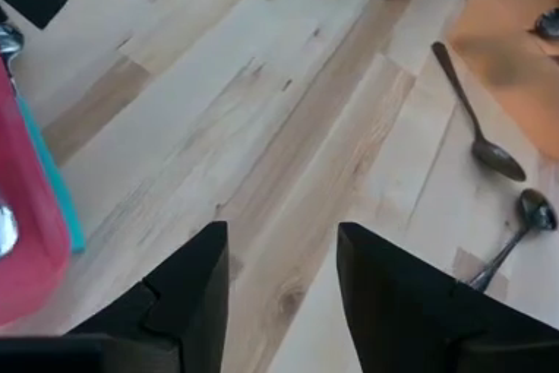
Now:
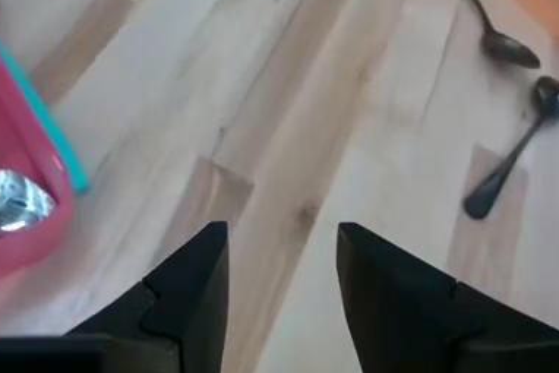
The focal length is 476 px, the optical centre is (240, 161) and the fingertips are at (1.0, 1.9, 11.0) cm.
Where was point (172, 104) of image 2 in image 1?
[175, 175]
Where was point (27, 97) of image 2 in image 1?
[37, 153]
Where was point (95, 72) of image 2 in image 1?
[106, 136]
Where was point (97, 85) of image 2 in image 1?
[106, 149]
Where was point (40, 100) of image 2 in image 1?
[49, 156]
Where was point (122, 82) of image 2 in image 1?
[130, 149]
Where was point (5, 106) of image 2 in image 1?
[15, 158]
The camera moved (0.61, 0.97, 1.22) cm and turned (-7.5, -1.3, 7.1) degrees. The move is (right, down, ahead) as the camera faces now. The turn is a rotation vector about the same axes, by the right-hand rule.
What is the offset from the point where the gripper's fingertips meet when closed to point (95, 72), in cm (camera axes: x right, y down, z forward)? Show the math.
Match in image 1: (106, 136)
Lens distortion: small
Without the rotation = (106, 136) rotated by (7.5, 1.3, -7.1) degrees = (110, 90)
Disparity in y = 90 - 72 = 18 px
Pixels from centre = 90 - 161 = -71 px
Depth = (focal length * move down - pixels from centre * move ahead) / disparity = (476 * 0.97 - (-71) * 1.22) / 18 = (461.72 - (-86.62)) / 18 = 548.34 / 18 = 30.5 cm
Right of the camera = (x - centre x) * depth / focal length = (95 - 240) * 30.5 / 476 = -9.3 cm
Down from the camera = (y - centre y) * depth / focal length = (72 - 161) * 30.5 / 476 = -5.7 cm
From the fingertips = (right, down, depth) - fingertips = (-9.3, -5.7, 30.5) - (1.0, 1.9, 11.0) = (-10.3, -7.6, 19.5) cm
Between the fingers? no
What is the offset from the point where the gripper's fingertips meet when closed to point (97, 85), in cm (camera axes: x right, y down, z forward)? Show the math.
Match in image 1: (106, 149)
Lens distortion: small
Without the rotation = (106, 149) rotated by (7.5, 1.3, -7.1) degrees = (112, 103)
Disparity in y = 103 - 85 = 18 px
Pixels from centre = 103 - 161 = -58 px
Depth = (focal length * move down - pixels from centre * move ahead) / disparity = (476 * 0.97 - (-58) * 1.22) / 18 = (461.72 - (-70.76)) / 18 = 532.48 / 18 = 29.6 cm
Right of the camera = (x - centre x) * depth / focal length = (97 - 240) * 29.6 / 476 = -8.9 cm
Down from the camera = (y - centre y) * depth / focal length = (85 - 161) * 29.6 / 476 = -4.7 cm
From the fingertips = (right, down, depth) - fingertips = (-8.9, -4.7, 29.6) - (1.0, 1.9, 11.0) = (-9.9, -6.6, 18.6) cm
Between the fingers? no
